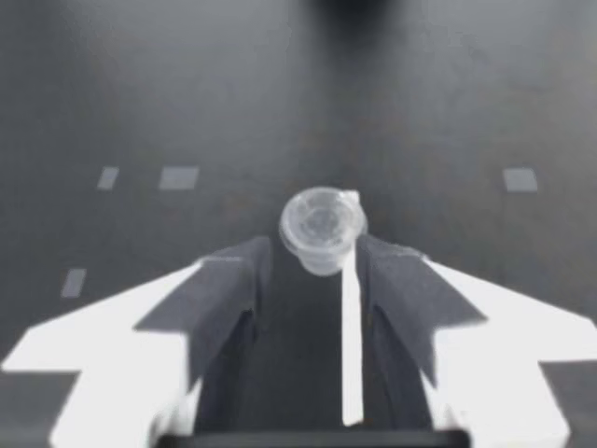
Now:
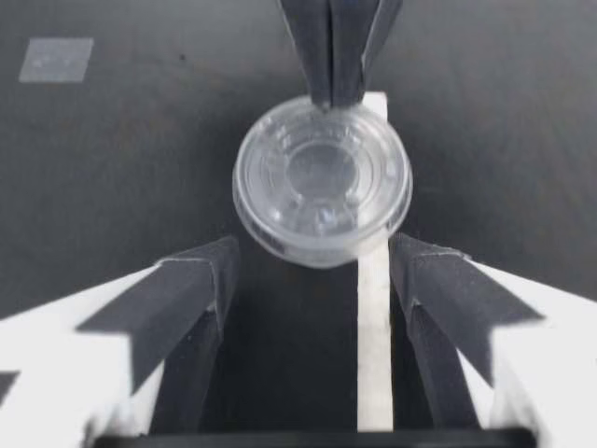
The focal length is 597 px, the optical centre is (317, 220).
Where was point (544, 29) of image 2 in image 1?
[445, 157]
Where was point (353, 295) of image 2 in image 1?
[341, 288]
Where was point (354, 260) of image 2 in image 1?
[340, 271]
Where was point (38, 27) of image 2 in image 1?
[168, 161]
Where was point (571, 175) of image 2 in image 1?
[457, 230]
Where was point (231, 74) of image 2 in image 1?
[275, 183]
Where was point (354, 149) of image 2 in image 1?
[339, 211]
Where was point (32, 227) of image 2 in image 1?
[171, 260]
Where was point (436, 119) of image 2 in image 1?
[385, 203]
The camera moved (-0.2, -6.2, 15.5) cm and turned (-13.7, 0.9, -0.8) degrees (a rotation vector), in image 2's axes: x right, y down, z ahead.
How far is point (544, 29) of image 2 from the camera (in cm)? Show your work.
Same point in image 1: (445, 157)
Lens distortion: small
Without the rotation = (445, 157) rotated by (13.7, -0.9, 0.8) degrees = (444, 8)
Disparity in x = 444 - 544 = -100 px
Pixels from centre = 444 - 317 = 127 px
Depth = (focal length * move right - pixels from centre * move ahead) / disparity = (597 * (-0.2) - 127 * 15.5) / (-100) = (-119.4 - 1968.5) / (-100) = -2087.9 / (-100) = 20.9 cm
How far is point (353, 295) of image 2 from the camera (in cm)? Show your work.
Same point in image 1: (341, 288)
Lens distortion: small
Without the rotation = (341, 288) rotated by (13.7, -0.9, 0.8) degrees = (332, 145)
Disparity in y = 145 - 295 = -150 px
Pixels from centre = 145 - 220 = -75 px
Depth = (focal length * move down - pixels from centre * move ahead) / disparity = (597 * (-6.2) - (-75) * 15.5) / (-150) = (-3701.4 - (-1162.5)) / (-150) = -2538.9 / (-150) = 16.9 cm
